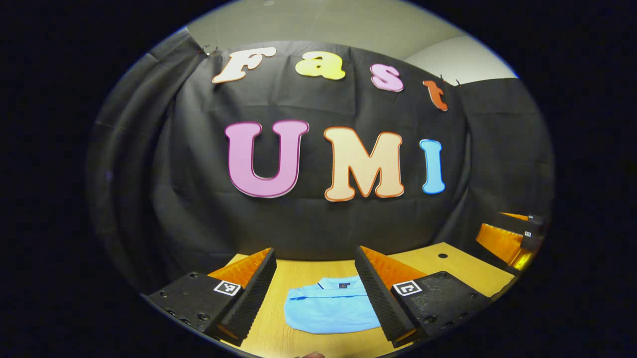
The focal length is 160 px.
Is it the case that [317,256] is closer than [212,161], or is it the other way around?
[212,161]

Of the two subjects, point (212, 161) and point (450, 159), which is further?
point (450, 159)

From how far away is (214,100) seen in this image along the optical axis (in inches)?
19.86

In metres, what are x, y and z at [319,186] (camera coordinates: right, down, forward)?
(0.004, 0.020, 0.532)

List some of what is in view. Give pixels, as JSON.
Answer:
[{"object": "wooden table", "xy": [448, 264]}]

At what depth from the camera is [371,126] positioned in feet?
1.81

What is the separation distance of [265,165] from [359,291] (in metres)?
0.55

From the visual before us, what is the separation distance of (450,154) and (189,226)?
124.0 cm

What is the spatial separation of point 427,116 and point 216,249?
1151mm

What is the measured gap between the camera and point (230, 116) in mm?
509

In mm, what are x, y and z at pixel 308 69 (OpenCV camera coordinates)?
(-46, -589, 565)

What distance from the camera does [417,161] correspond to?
0.56 metres

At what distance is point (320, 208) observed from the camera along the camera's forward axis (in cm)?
53.6

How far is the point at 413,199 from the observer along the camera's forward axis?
55.7 centimetres

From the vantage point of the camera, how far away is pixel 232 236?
52.0 centimetres

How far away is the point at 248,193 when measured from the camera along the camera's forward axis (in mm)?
513

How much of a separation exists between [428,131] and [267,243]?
85.9 centimetres
